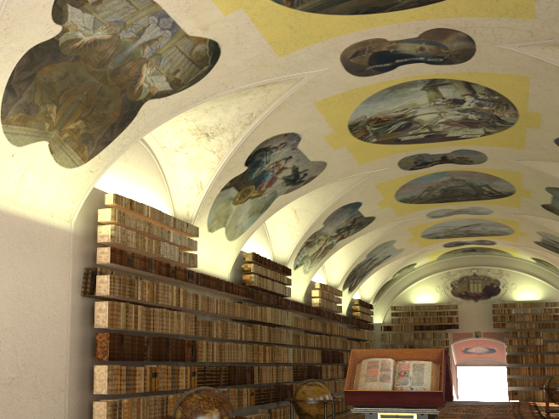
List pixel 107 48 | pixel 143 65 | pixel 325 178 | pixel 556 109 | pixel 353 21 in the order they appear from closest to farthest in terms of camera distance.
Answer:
pixel 107 48, pixel 143 65, pixel 353 21, pixel 556 109, pixel 325 178

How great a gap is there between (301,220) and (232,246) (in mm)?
4475

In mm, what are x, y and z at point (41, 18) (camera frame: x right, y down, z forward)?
(-3108, -2499, 9764)

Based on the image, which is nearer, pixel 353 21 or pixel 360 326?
pixel 353 21

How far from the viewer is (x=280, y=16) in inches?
485

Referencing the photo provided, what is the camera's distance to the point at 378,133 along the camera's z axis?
18.8 meters

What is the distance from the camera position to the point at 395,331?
40547 millimetres

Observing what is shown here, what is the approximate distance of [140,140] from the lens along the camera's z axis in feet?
51.9

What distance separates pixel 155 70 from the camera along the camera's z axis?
1224 cm

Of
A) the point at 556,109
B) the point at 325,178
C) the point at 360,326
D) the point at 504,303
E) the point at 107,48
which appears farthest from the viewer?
the point at 504,303

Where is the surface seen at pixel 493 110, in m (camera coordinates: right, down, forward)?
(4.76, -2.19, 17.33)

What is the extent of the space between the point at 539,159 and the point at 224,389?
10153 millimetres

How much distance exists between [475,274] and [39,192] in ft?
104

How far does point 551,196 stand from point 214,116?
508 inches

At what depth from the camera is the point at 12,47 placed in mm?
9782

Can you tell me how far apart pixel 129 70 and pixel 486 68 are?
704cm

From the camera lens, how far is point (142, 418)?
1362cm

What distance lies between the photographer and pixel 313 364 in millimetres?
28882

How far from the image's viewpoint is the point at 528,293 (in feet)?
128

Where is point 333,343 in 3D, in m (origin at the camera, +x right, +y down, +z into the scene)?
(2.13, 5.27, 29.60)

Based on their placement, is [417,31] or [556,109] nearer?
[417,31]

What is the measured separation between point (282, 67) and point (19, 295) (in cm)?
628

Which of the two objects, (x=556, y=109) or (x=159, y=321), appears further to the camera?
(x=556, y=109)
